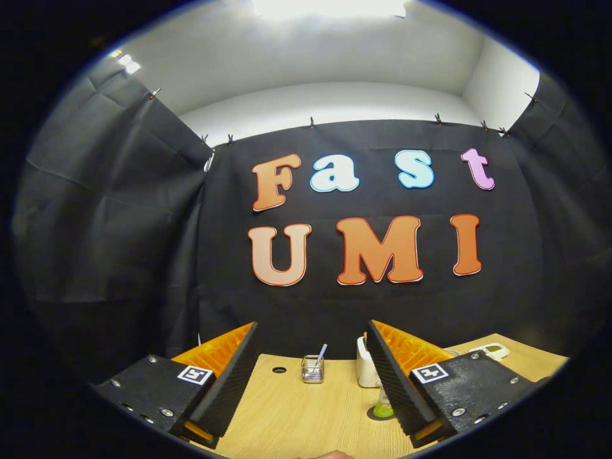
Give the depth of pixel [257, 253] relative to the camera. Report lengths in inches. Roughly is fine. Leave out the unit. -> 36
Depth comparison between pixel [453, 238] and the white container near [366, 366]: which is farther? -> pixel [453, 238]
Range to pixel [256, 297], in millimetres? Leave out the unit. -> 865
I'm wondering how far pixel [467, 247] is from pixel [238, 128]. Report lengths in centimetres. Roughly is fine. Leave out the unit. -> 223
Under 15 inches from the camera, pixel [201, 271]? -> no
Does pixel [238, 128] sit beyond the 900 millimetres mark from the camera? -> yes
